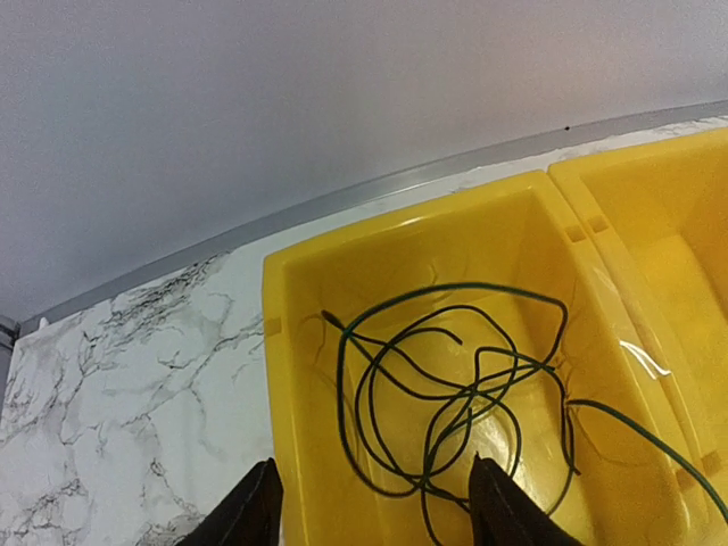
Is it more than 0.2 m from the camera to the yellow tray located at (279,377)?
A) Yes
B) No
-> B) No
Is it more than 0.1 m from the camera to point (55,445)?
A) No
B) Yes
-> B) Yes
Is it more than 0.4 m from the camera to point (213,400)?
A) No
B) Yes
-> A) No
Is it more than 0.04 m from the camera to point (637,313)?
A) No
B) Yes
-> B) Yes
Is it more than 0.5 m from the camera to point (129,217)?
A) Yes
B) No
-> B) No
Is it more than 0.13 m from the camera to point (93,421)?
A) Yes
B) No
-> A) Yes
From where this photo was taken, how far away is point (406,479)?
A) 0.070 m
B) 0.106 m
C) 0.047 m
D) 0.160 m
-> D) 0.160 m
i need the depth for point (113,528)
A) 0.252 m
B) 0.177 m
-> B) 0.177 m
